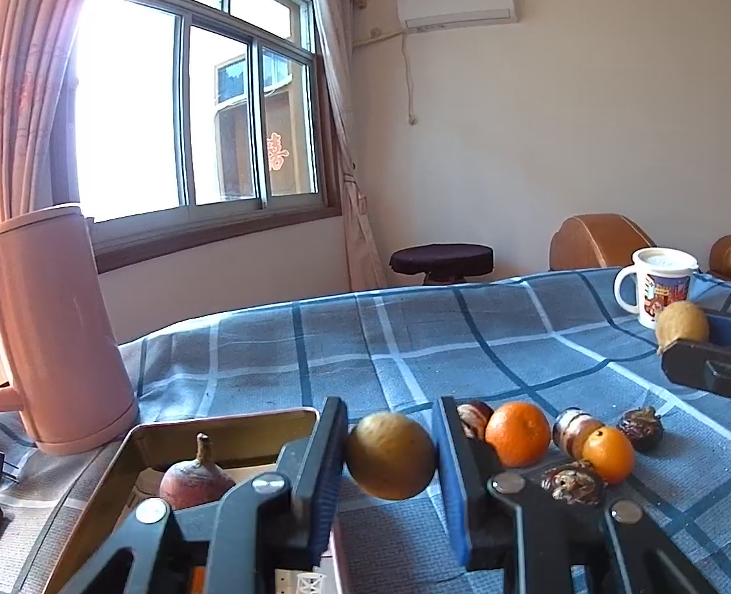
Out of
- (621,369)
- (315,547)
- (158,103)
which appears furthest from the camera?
(158,103)

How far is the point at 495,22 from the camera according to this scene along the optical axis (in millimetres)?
2077

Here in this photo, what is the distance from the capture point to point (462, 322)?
1.553 feet

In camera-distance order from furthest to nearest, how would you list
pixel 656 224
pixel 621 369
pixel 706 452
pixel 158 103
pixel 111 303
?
pixel 656 224
pixel 158 103
pixel 111 303
pixel 621 369
pixel 706 452

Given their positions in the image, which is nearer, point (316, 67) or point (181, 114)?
point (181, 114)

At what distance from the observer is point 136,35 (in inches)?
41.48

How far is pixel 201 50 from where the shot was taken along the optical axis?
1395mm

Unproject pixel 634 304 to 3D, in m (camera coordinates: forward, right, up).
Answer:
(0.483, 0.395, -0.009)

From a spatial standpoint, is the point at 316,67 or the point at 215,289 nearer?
the point at 215,289

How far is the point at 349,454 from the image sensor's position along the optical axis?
103 millimetres

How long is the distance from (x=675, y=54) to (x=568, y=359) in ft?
9.343

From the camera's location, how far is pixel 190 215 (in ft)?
4.658

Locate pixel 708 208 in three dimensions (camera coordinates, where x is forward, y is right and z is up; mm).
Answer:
(1861, 2304, 629)

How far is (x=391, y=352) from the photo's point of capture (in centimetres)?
44.0

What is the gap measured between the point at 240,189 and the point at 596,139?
216.1 cm

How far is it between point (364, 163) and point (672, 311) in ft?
8.931

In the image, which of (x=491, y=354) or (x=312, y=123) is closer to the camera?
(x=491, y=354)

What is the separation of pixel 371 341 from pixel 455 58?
2526 mm

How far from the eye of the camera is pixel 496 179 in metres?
2.401

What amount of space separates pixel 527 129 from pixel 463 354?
233.9cm

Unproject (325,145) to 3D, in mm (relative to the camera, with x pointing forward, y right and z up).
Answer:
(2352, -261, 958)

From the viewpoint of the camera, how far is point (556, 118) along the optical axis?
2.137 metres

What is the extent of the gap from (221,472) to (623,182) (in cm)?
269.7
